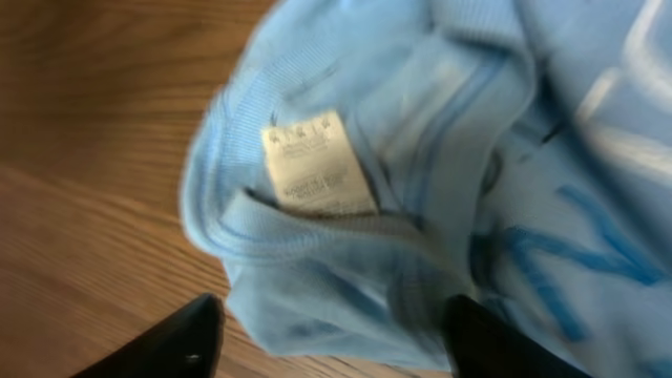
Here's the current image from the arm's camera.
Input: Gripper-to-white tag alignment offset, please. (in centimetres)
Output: left by 0.7; up by 0.7
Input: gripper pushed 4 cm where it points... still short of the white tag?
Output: Yes
